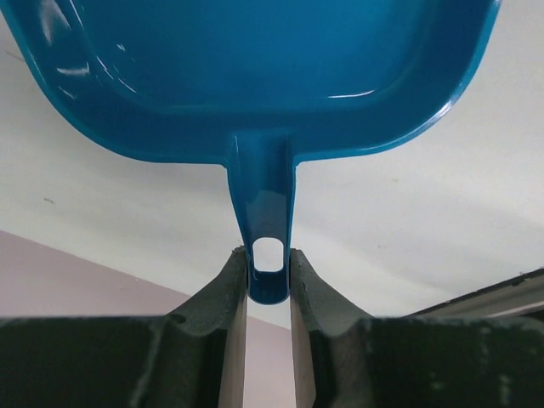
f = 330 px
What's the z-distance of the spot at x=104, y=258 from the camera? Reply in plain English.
In camera coordinates, the spot at x=104, y=258 has a depth of 34.9 cm.
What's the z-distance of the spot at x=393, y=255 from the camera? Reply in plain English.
In camera coordinates, the spot at x=393, y=255 has a depth of 23.3 cm.
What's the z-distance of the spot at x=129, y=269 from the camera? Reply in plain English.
In camera coordinates, the spot at x=129, y=269 has a depth of 35.9 cm.
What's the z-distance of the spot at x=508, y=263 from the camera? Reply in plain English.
In camera coordinates, the spot at x=508, y=263 has a depth of 21.4 cm.
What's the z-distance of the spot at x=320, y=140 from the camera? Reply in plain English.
In camera coordinates, the spot at x=320, y=140 has a depth of 10.0 cm.
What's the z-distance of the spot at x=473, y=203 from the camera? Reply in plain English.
In camera coordinates, the spot at x=473, y=203 has a depth of 17.6 cm.
